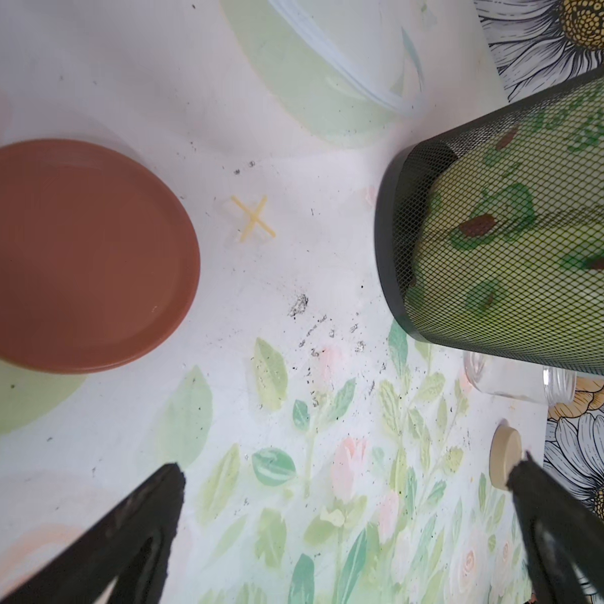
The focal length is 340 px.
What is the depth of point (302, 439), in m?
0.222
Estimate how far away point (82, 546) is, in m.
0.065
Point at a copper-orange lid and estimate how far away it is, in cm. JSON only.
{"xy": [60, 255], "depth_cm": 11.8}
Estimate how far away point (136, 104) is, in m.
0.151
